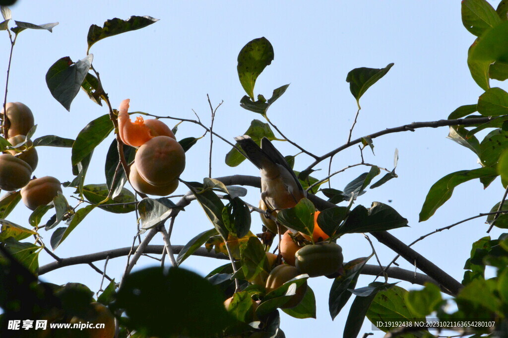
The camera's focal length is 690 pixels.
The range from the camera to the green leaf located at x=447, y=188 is 30.8 inches.
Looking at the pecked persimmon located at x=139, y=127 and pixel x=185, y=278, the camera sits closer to pixel x=185, y=278.
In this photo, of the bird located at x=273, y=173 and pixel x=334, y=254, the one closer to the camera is pixel x=334, y=254.
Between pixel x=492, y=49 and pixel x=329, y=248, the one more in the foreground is pixel x=492, y=49.
